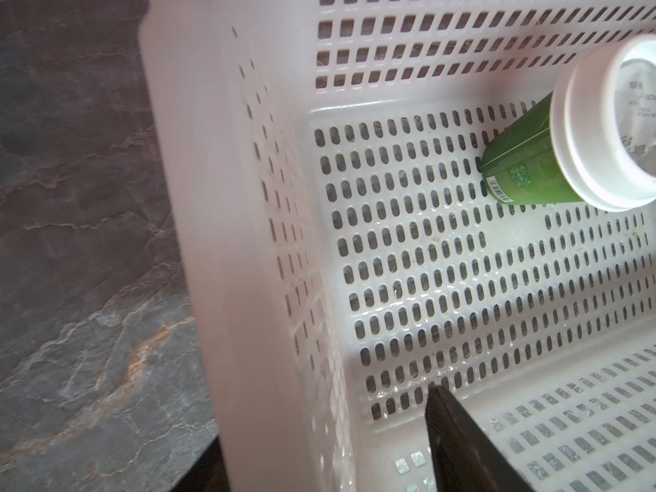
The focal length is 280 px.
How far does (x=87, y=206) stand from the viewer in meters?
0.154

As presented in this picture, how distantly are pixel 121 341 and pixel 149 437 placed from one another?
0.162 ft

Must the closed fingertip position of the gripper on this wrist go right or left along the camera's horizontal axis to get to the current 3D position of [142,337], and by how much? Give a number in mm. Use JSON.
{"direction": "left", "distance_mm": 105}

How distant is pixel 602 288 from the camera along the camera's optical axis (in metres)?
0.193

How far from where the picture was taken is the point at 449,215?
0.178 metres

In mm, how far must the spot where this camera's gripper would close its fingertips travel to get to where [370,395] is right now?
80

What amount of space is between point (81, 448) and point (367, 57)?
236 millimetres

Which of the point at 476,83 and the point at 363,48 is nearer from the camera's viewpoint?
the point at 363,48

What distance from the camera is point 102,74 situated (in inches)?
6.20

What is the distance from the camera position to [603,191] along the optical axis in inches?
4.47

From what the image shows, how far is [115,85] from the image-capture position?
15.8 centimetres

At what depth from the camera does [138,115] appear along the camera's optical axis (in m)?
0.159

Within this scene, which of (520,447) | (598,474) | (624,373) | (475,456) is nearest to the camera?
(475,456)

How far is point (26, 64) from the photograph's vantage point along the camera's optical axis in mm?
153

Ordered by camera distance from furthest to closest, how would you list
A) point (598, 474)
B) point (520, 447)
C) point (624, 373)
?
point (624, 373), point (520, 447), point (598, 474)

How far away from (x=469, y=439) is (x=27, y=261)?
0.205m

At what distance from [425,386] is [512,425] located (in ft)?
0.172

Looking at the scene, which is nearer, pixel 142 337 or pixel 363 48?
pixel 363 48

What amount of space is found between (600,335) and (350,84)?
9.71 inches

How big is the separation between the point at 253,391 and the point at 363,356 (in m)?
0.117

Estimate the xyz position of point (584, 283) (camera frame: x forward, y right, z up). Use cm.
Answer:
(19.1, 19.1, -2.6)

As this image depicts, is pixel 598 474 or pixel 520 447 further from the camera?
pixel 520 447

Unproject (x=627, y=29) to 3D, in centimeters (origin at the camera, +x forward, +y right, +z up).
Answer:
(15.7, 18.9, 12.8)

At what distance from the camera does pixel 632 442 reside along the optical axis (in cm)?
13.1

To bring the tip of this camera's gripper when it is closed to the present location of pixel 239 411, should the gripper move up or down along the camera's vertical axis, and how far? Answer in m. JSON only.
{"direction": "up", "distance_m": 0.018}

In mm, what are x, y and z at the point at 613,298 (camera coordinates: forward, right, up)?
(197, 223, -38)

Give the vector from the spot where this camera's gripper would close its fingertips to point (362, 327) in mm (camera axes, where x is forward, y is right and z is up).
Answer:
(71, 13, 4)
